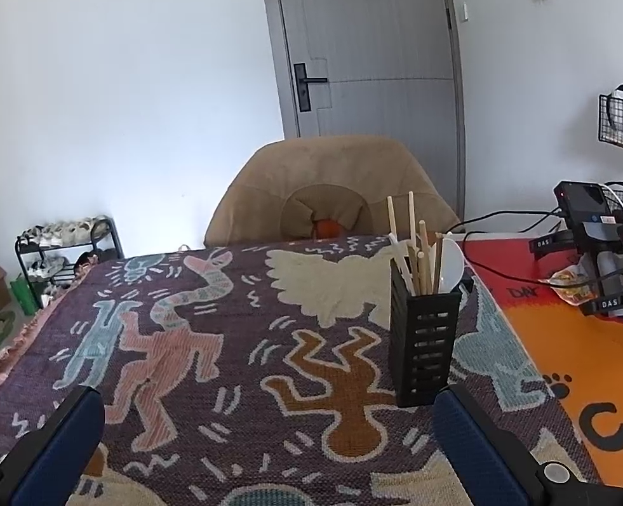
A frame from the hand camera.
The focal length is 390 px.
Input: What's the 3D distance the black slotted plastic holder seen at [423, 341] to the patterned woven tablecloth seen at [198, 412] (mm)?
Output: 229 millimeters.
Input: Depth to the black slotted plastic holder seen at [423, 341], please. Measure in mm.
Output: 317 millimeters.
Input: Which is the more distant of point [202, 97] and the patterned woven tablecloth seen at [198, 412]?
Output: Point [202, 97].
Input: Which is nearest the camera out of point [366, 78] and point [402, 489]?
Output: Point [402, 489].
